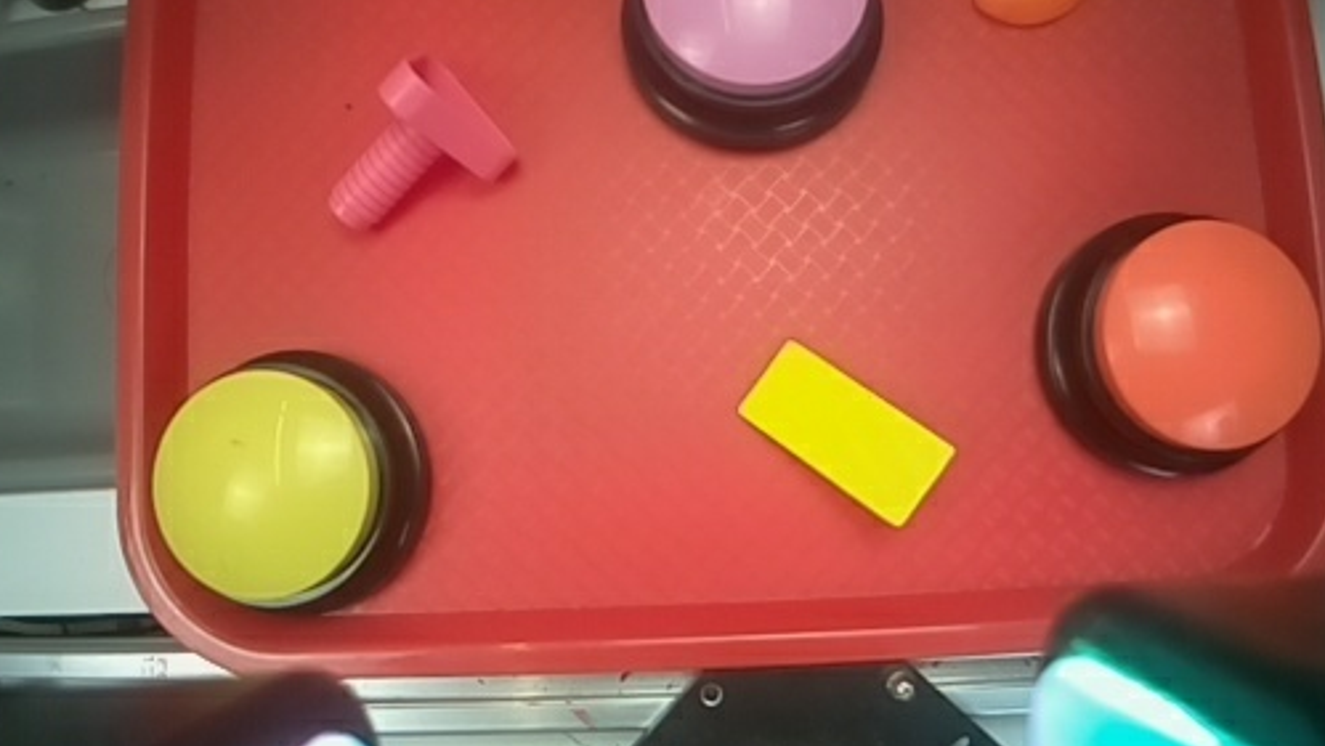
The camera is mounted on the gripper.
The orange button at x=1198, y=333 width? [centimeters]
About 6.8 centimeters
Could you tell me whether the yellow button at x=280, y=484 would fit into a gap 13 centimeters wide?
Yep
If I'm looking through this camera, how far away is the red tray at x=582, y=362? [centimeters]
About 29.1 centimeters
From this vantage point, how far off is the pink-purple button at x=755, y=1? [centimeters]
About 26.0 centimeters
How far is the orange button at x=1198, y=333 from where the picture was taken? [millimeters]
About 254 millimeters
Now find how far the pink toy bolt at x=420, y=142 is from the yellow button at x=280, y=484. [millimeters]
About 114 millimeters
